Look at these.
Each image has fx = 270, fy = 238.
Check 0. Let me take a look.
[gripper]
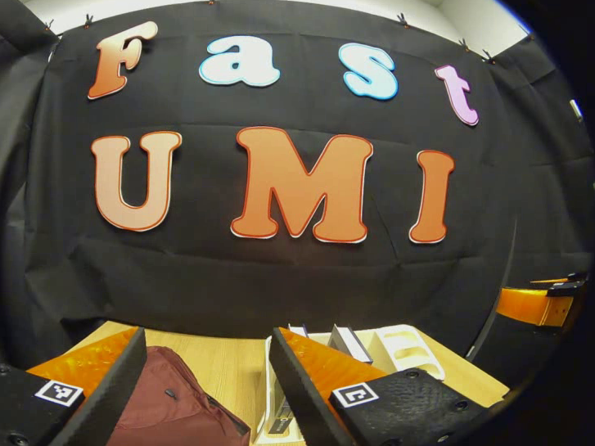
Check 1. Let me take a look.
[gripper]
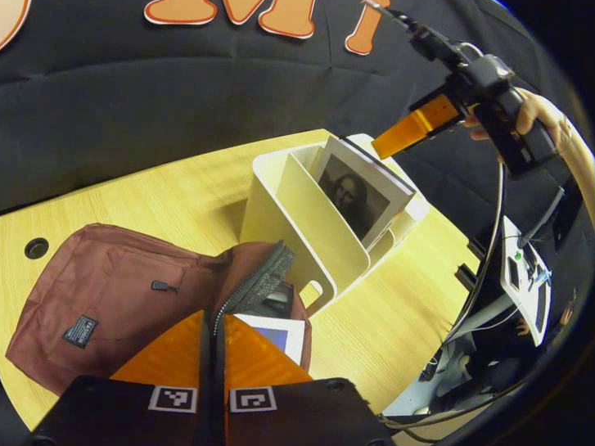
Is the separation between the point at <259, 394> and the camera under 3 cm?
no
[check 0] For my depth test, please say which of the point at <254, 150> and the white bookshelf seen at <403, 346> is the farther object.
the point at <254, 150>
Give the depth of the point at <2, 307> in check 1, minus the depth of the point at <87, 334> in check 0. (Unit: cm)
-36.7 cm
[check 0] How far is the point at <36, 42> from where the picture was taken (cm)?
38.8 cm
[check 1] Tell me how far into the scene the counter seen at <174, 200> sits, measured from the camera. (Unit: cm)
49.7 cm
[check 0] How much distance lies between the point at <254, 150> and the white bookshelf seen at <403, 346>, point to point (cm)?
63.2 cm
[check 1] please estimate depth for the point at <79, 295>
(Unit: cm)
23.0 cm
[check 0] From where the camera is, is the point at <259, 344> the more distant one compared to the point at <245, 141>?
yes
